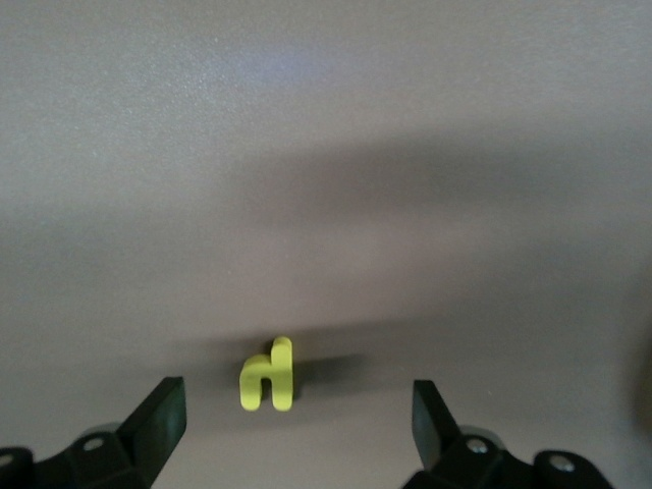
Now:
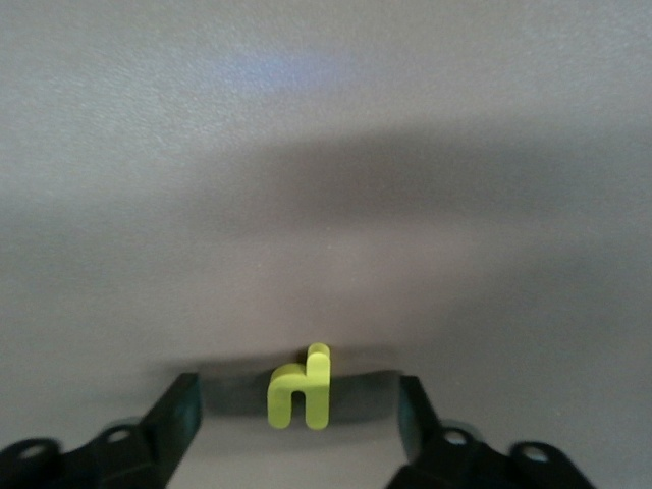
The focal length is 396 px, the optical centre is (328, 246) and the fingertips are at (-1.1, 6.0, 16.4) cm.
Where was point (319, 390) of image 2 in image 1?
[283, 377]
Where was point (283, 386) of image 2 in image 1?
[253, 374]
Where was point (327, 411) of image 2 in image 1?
[291, 394]
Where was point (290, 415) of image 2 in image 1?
[260, 398]
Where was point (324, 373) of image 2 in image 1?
[287, 362]
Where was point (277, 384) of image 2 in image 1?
[247, 372]
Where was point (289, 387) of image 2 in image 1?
[258, 375]
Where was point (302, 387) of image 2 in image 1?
[269, 374]
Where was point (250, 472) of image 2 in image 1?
[228, 447]
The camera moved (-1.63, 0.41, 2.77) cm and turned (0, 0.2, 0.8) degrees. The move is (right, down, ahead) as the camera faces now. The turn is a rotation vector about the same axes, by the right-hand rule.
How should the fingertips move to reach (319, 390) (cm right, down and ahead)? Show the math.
Match in image 1: (283, 377)
Lens distortion: small
With the camera's turn undone = (283, 377) rotated by (0, -0.2, -0.8) degrees = (283, 378)
Disparity in x = 283 - 319 = -36 px
Pixels from centre = 283 - 328 = -45 px
Depth = (focal length * move right - pixels from centre * move ahead) / disparity = (396 * (-1.63) - (-45) * 2.77) / (-36) = (-645.48 - (-124.65)) / (-36) = -520.83 / (-36) = 14.5 cm
Right of the camera = (x - centre x) * depth / focal length = (319 - 328) * 14.5 / 396 = -0.3 cm
Down from the camera = (y - centre y) * depth / focal length = (390 - 246) * 14.5 / 396 = 5.3 cm
From the fingertips = (right, down, depth) - fingertips = (-0.3, 5.3, 14.5) - (-1.1, 6.0, 16.4) = (0.8, -0.7, -1.9) cm
Would the fingertips close on that exact spot? yes
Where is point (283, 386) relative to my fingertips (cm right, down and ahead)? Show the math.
Match in image 1: (253, 374)
Lens distortion: small
With the camera's turn undone = (253, 374) rotated by (0, -0.2, -0.8) degrees = (253, 375)
Disparity in x = 253 - 283 = -30 px
Pixels from centre = 253 - 328 = -75 px
Depth = (focal length * move right - pixels from centre * move ahead) / disparity = (396 * (-1.63) - (-75) * 2.77) / (-30) = (-645.48 - (-207.75)) / (-30) = -437.73 / (-30) = 14.6 cm
Right of the camera = (x - centre x) * depth / focal length = (283 - 328) * 14.6 / 396 = -1.7 cm
Down from the camera = (y - centre y) * depth / focal length = (386 - 246) * 14.6 / 396 = 5.2 cm
From the fingertips = (right, down, depth) - fingertips = (-1.7, 5.2, 14.6) - (-1.1, 6.0, 16.4) = (-0.6, -0.8, -1.8) cm
Would the fingertips close on that exact spot? yes
